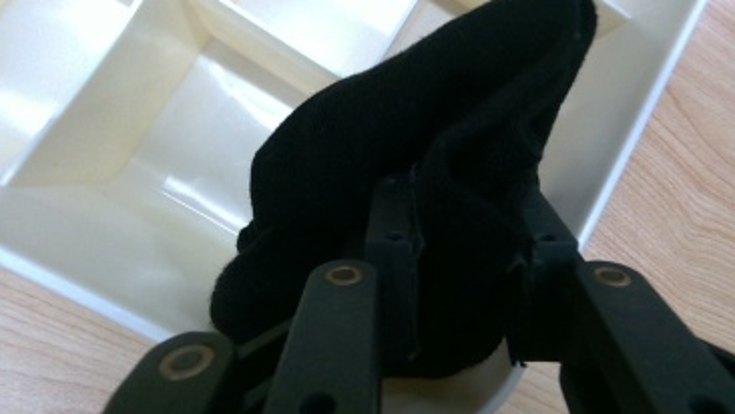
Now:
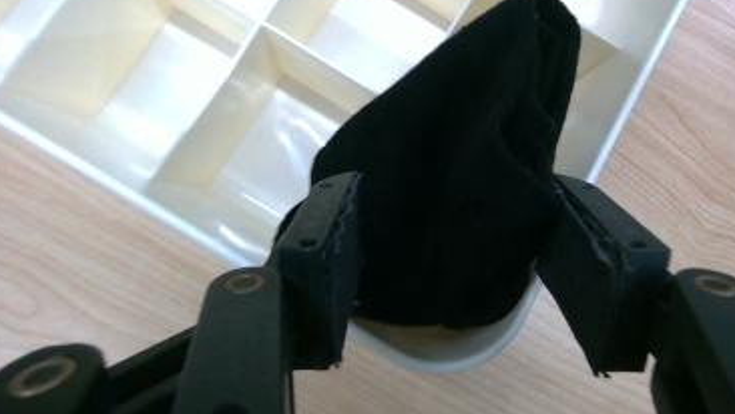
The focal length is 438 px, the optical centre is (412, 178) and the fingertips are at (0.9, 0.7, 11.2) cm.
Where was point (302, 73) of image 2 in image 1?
[232, 37]
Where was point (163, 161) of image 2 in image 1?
[25, 157]
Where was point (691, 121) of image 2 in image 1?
[686, 103]
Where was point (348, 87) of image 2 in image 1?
[293, 60]
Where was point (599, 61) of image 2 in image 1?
[605, 30]
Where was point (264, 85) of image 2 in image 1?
[180, 48]
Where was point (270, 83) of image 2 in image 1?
[189, 46]
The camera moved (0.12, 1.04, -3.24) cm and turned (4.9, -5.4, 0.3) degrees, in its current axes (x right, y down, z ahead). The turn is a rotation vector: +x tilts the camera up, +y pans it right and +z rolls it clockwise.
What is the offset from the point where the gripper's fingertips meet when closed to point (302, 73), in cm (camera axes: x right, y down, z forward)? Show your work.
Match in image 1: (232, 37)
Lens distortion: small
With the camera's turn undone = (232, 37) rotated by (-4.9, 5.4, -0.3) degrees = (281, 82)
Shift in x = 281 - 302 = -21 px
Pixels from centre = 281 - 412 = -131 px
Depth = (focal length * move right - pixels from centre * move ahead) / shift = (438 * 0.12 - (-131) * (-3.24)) / (-21) = (52.56 - 424.44) / (-21) = -371.88 / (-21) = 17.7 cm
Right of the camera = (x - centre x) * depth / focal length = (302 - 412) * 17.7 / 438 = -4.4 cm
Down from the camera = (y - centre y) * depth / focal length = (73 - 178) * 17.7 / 438 = -4.2 cm
Offset = (right, down, depth) - fingertips = (-4.4, -4.2, 17.7) - (0.9, 0.7, 11.2) = (-5.3, -4.9, 6.5) cm
Between the fingers? no
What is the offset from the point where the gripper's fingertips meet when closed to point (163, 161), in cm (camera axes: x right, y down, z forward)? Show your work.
Match in image 1: (25, 157)
Lens distortion: small
With the camera's turn undone = (25, 157) rotated by (-4.9, 5.4, -0.3) degrees = (93, 196)
Shift in x = 93 - 163 = -70 px
Pixels from centre = 93 - 412 = -319 px
Depth = (focal length * move right - pixels from centre * move ahead) / shift = (438 * 0.12 - (-319) * (-3.24)) / (-70) = (52.56 - 1033.56) / (-70) = -981 / (-70) = 14.0 cm
Right of the camera = (x - centre x) * depth / focal length = (163 - 412) * 14.0 / 438 = -8.0 cm
Down from the camera = (y - centre y) * depth / focal length = (161 - 178) * 14.0 / 438 = -0.5 cm
Offset = (right, down, depth) - fingertips = (-8.0, -0.5, 14.0) - (0.9, 0.7, 11.2) = (-8.9, -1.2, 2.8) cm
Between the fingers? no
